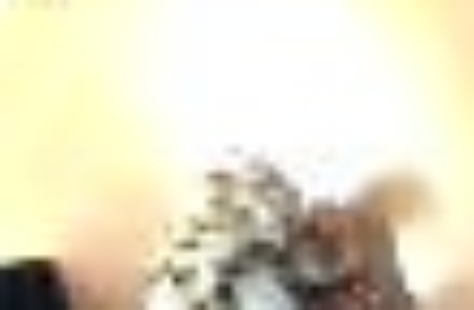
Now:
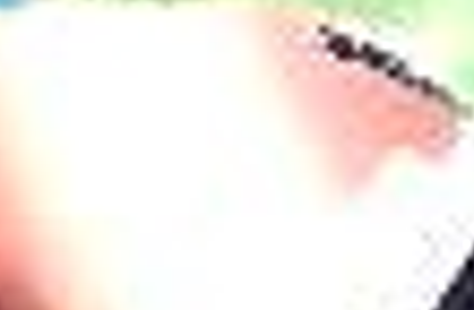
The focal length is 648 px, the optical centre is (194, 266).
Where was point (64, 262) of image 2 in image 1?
out of view
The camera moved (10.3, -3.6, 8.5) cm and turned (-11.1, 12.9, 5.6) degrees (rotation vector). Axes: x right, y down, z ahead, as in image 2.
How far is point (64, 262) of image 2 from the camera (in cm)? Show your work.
In image 1: out of view, so can't triangulate
Estimated depth ~ 15.0 cm
